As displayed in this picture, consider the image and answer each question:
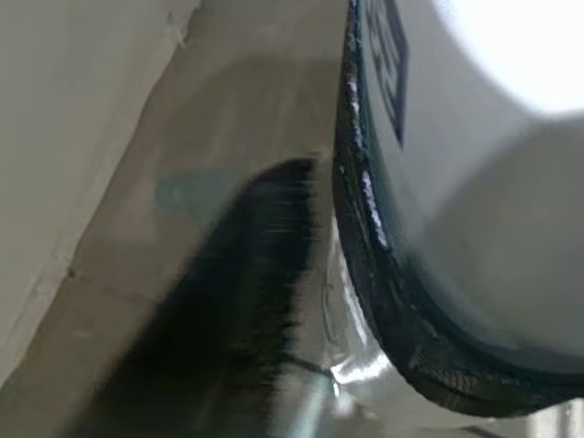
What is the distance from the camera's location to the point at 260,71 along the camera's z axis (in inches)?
11.98

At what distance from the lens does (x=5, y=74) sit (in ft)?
0.755

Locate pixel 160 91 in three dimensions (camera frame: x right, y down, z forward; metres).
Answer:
(-0.044, -0.044, 0.303)

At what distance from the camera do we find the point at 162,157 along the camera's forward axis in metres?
0.297

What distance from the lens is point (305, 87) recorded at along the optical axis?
303mm

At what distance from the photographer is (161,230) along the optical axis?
0.955ft

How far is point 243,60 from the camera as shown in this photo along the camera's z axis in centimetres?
30.5

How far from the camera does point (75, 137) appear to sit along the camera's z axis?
0.273 meters

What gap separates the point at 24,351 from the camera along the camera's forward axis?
0.283 metres

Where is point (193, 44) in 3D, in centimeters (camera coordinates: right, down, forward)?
(-3.3, -6.1, 30.8)

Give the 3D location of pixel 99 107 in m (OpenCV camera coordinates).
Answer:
(-0.058, -0.035, 0.278)

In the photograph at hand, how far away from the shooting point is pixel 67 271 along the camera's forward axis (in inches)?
11.40
